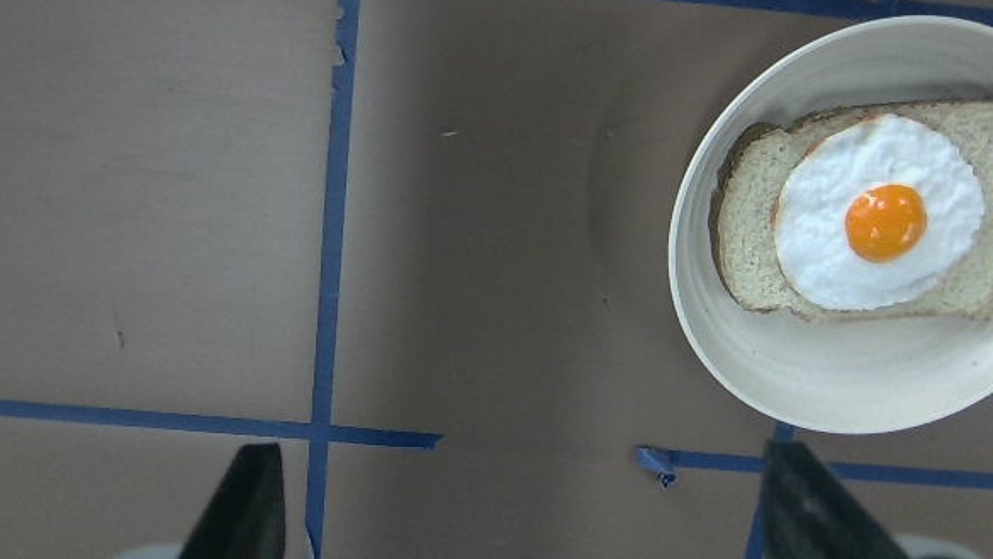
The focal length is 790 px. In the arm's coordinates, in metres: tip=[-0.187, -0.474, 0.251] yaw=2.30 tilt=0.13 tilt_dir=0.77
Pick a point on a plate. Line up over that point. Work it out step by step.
Plate: pixel (888, 374)
Spot straight below the gripper: (480, 187)
Offset right in the picture ≈ 0.202 m
Offset up in the picture ≈ -0.099 m
Picture right, in the arm's axes = (cos(yaw), sin(yaw)) = (cos(2.30), sin(2.30)) = (-0.666, 0.746)
Picture up, in the arm's axes = (-sin(yaw), cos(yaw)) = (-0.746, -0.666)
Move = offset right × picture right + offset up × picture up = 0.202 × (-0.666, 0.746) + (-0.099) × (-0.746, -0.666) = (-0.061, 0.217) m
Goal = tip + move = (-0.187, -0.474) + (-0.061, 0.217) = (-0.248, -0.257) m
Distance to move = √((-0.061)² + 0.217²) = 0.225 m
Lined up to begin with (within 0.02 m)? 0.225 ≥ 0.02, so no
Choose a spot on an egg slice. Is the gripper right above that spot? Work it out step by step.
Egg slice: pixel (881, 204)
Spot straight below the gripper: (480, 187)
Offset right in the picture ≈ 0.176 m
Offset up in the picture ≈ -0.004 m
Picture right, in the arm's axes = (cos(yaw), sin(yaw)) = (cos(2.30), sin(2.30)) = (-0.666, 0.746)
Picture up, in the arm's axes = (-sin(yaw), cos(yaw)) = (-0.746, -0.666)
Move = offset right × picture right + offset up × picture up = 0.176 × (-0.666, 0.746) + (-0.004) × (-0.746, -0.666) = (-0.114, 0.134) m
Goal = tip + move = (-0.187, -0.474) + (-0.114, 0.134) = (-0.301, -0.340) m
Distance to move = √((-0.114)² + 0.134²) = 0.176 m
Lined up (within 0.02 m)? 0.176 ≥ 0.02, so no
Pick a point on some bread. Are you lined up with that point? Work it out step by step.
Bread: pixel (764, 153)
Spot straight below the gripper: (480, 187)
Offset right in the picture ≈ 0.126 m
Offset up in the picture ≈ 0.018 m
Picture right, in the arm's axes = (cos(yaw), sin(yaw)) = (cos(2.30), sin(2.30)) = (-0.666, 0.746)
Picture up, in the arm's axes = (-sin(yaw), cos(yaw)) = (-0.746, -0.666)
Move = offset right × picture right + offset up × picture up = 0.126 × (-0.666, 0.746) + 0.018 × (-0.746, -0.666) = (-0.097, 0.082) m
Goal = tip + move = (-0.187, -0.474) + (-0.097, 0.082) = (-0.284, -0.392) m
Distance to move = √((-0.097)² + 0.082²) = 0.127 m
Lined up (within 0.02 m)? 0.127 ≥ 0.02, so no
